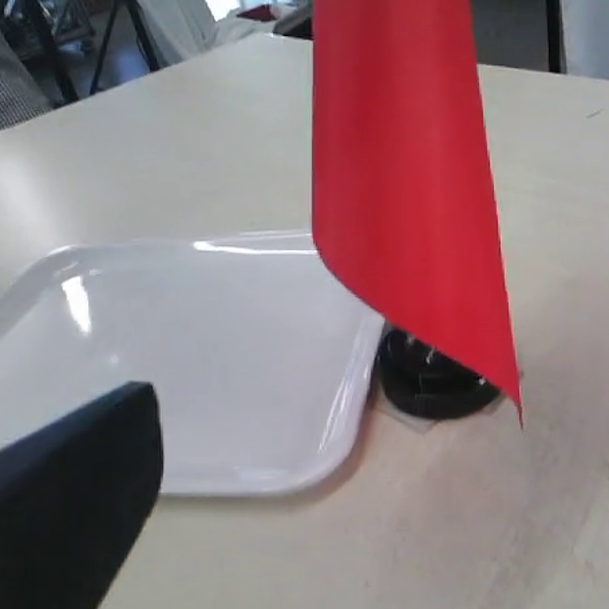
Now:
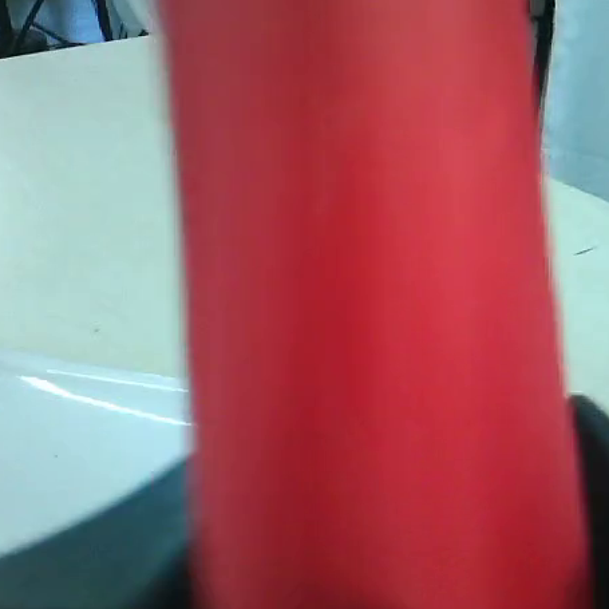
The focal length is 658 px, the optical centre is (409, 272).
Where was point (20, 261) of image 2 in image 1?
[180, 199]
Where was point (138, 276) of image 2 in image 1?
[263, 192]
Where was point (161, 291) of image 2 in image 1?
[281, 196]
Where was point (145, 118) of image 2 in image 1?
[234, 102]
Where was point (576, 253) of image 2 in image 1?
[589, 117]
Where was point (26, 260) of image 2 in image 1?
[183, 198]
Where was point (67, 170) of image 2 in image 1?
[190, 144]
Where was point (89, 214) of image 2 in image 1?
[216, 165]
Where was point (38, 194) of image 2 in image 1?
[175, 161]
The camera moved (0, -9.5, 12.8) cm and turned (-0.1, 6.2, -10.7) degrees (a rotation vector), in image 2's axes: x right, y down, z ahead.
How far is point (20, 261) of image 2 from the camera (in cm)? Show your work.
In image 1: (180, 199)
Lens distortion: small
Without the rotation = (180, 199) rotated by (0.1, -6.2, 10.7) degrees = (116, 145)
Disparity in y = 145 - 261 = -116 px
Pixels from centre = 145 - 272 = -127 px
Depth = (focal length × move down - pixels from centre × move ahead) / disparity = (658 × (-9.5) - (-127) × 12.8) / (-116) = (-6251 - (-1625.6)) / (-116) = -4625.4 / (-116) = 39.9 cm
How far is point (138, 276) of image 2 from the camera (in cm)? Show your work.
In image 1: (263, 192)
Lens distortion: small
Without the rotation = (263, 192) rotated by (0.1, -6.2, 10.7) degrees = (205, 155)
Disparity in y = 155 - 276 = -121 px
Pixels from centre = 155 - 272 = -117 px
Depth = (focal length × move down - pixels from centre × move ahead) / disparity = (658 × (-9.5) - (-117) × 12.8) / (-121) = (-6251 - (-1497.6)) / (-121) = -4753.4 / (-121) = 39.3 cm
